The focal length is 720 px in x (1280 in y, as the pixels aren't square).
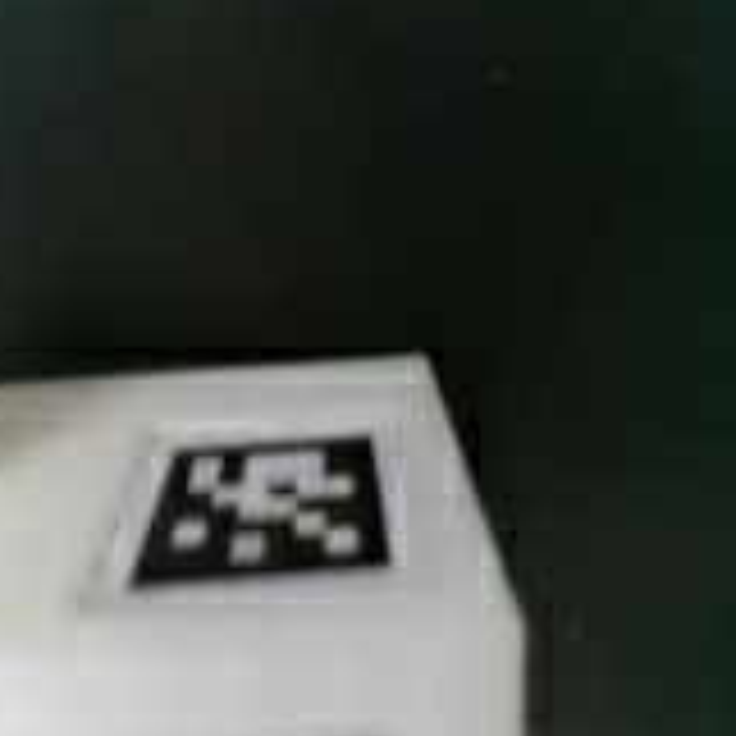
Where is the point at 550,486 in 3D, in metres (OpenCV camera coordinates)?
(0.026, 0.010, 0.104)

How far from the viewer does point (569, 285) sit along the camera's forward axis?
10.1cm

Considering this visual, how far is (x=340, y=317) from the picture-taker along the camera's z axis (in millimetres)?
98

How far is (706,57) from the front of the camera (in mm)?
98

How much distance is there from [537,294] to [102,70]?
0.195 feet

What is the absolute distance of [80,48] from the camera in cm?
8.9

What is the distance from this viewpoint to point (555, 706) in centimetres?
10.9

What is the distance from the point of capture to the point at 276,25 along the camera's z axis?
9.2 cm

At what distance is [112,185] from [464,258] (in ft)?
0.153

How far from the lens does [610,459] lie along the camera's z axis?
0.344 feet

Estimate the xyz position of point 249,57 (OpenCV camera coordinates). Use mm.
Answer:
(-15, -22, 92)

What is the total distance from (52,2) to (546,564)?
0.079m

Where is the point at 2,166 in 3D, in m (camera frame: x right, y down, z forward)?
(-0.046, -0.014, 0.090)

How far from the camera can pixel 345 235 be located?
96 millimetres

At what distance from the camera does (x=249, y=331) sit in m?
0.097

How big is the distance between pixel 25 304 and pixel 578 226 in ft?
0.242

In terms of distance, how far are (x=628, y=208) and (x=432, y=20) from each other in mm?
31
